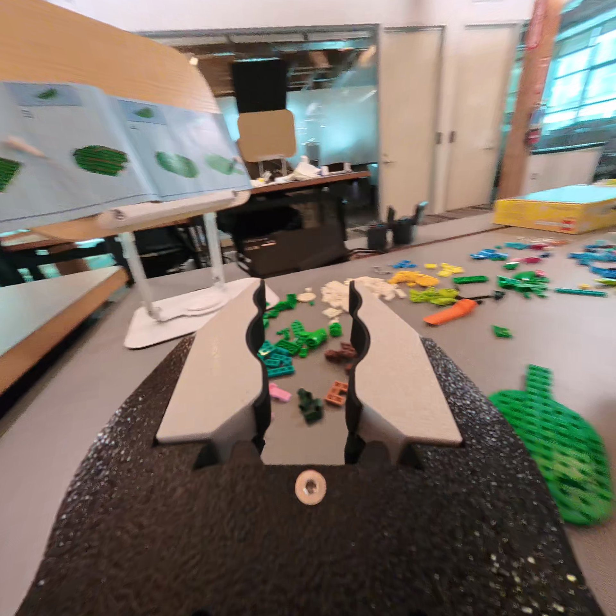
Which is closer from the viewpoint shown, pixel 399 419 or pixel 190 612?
pixel 190 612

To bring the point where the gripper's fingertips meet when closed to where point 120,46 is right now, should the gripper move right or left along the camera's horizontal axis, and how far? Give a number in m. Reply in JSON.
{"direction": "left", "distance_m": 0.238}

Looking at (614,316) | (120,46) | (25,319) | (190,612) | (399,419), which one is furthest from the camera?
(25,319)

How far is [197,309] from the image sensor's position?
1.357ft

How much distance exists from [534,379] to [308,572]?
252 mm

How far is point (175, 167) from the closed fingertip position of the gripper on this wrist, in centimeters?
33.1

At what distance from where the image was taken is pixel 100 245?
156.8 centimetres

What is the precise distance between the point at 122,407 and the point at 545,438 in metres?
0.236

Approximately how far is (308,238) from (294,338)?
387mm

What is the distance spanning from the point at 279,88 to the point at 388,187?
3.232 m

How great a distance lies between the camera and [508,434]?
63mm

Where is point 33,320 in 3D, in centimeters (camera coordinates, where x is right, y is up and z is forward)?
(-38.0, -1.8, 35.7)

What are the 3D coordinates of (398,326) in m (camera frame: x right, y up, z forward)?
(0.035, -0.007, 0.098)

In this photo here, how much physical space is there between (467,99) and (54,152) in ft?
17.783

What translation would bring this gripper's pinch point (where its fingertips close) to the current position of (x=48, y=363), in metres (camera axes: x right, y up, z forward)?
(-0.344, -0.088, 0.191)

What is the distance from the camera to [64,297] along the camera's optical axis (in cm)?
43.4

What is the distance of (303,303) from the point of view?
1.340ft

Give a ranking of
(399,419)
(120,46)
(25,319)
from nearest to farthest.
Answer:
(399,419)
(120,46)
(25,319)

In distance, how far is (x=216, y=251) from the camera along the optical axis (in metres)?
0.470

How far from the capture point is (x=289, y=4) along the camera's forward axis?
2910mm

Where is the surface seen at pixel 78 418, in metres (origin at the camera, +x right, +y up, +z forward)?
(-0.219, -0.106, 0.247)

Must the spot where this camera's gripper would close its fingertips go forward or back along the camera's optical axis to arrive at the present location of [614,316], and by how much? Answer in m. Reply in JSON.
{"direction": "forward", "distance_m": 0.131}

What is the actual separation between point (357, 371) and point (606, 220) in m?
0.796

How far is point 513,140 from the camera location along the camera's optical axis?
298.0 cm

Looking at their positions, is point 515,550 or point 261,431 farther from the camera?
point 261,431

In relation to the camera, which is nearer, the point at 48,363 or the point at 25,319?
the point at 48,363

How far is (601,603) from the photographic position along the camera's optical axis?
11.1 centimetres
